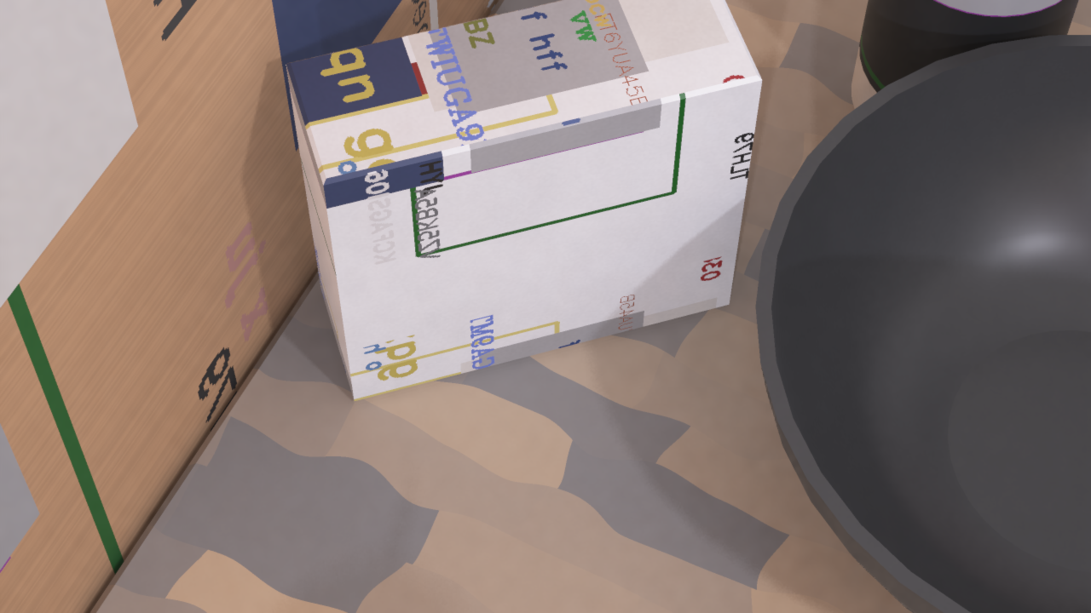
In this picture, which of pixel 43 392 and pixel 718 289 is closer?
pixel 43 392

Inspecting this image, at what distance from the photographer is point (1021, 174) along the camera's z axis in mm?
447

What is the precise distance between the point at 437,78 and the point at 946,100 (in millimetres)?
114

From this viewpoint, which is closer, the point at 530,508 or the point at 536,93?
the point at 536,93

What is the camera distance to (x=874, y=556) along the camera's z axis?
366 mm

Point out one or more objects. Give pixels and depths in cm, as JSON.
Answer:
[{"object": "box", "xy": [524, 181], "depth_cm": 39.2}]

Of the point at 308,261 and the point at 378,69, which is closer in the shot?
the point at 378,69

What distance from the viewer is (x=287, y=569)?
16.50 inches

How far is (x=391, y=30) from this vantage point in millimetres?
451

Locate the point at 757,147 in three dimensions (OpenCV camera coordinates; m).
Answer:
(0.049, -0.037, 0.478)

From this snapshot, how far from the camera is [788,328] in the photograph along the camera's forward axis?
411 millimetres

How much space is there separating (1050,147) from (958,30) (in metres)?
0.03

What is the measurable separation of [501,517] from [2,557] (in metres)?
0.10

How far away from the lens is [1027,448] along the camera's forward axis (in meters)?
0.43

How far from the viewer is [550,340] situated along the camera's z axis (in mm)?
443

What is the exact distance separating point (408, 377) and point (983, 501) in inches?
4.81

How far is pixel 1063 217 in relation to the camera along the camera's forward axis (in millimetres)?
450

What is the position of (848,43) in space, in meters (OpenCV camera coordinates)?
(0.072, -0.063, 0.495)
